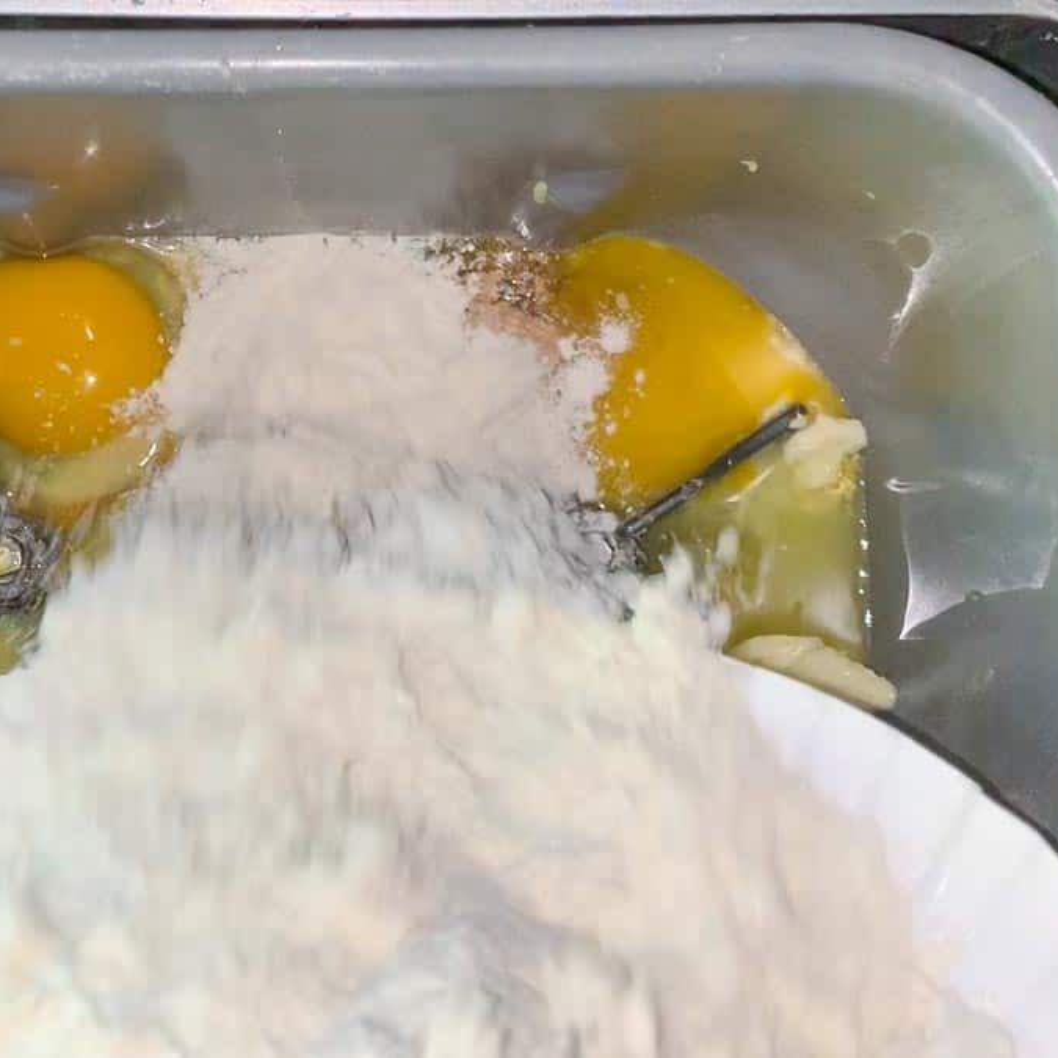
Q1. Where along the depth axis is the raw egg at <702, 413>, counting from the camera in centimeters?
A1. ~30.3 cm

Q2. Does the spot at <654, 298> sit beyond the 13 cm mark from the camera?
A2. yep

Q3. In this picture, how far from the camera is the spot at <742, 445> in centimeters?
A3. ~29.8 cm

